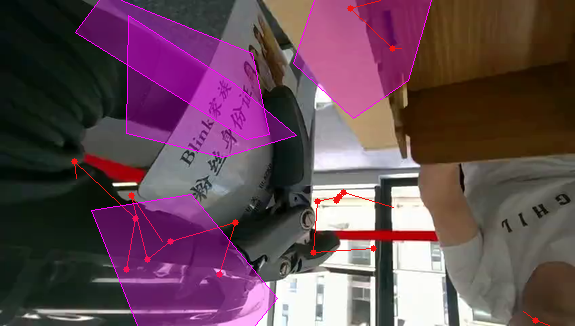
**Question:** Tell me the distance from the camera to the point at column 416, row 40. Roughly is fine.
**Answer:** Roughly 196 millimetres

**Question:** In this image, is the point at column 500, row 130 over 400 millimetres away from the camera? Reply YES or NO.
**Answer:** NO

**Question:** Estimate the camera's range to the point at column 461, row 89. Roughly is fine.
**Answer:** Roughly 212 millimetres

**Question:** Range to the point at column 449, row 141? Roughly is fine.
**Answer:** Roughly 203 millimetres

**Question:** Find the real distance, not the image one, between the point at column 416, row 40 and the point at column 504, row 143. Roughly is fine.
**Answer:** Roughly 88 millimetres

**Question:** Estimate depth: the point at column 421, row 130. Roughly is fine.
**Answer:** Roughly 215 millimetres

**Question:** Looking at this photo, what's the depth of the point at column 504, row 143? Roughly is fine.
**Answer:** Roughly 187 millimetres

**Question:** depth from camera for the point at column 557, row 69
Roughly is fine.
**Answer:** Roughly 186 millimetres

